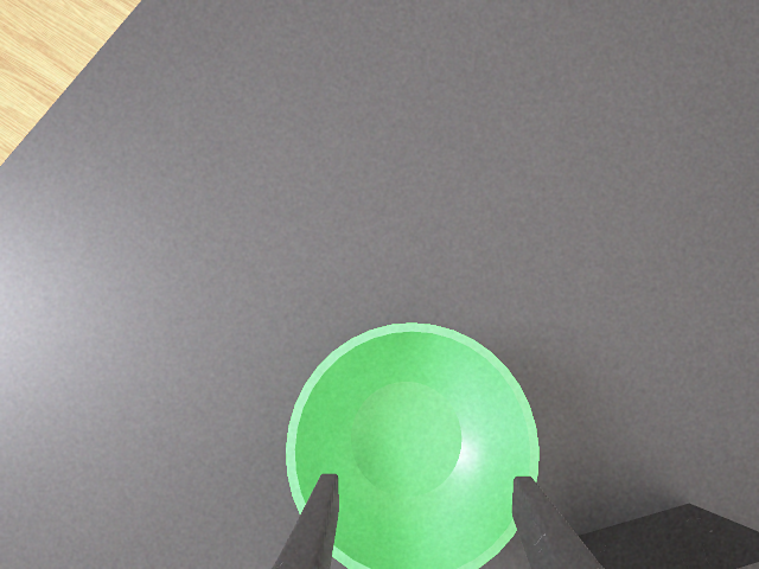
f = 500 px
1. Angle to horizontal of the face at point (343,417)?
40 degrees.
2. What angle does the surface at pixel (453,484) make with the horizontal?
37 degrees.
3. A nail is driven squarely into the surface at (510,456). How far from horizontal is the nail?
23 degrees.
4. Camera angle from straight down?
10 degrees.
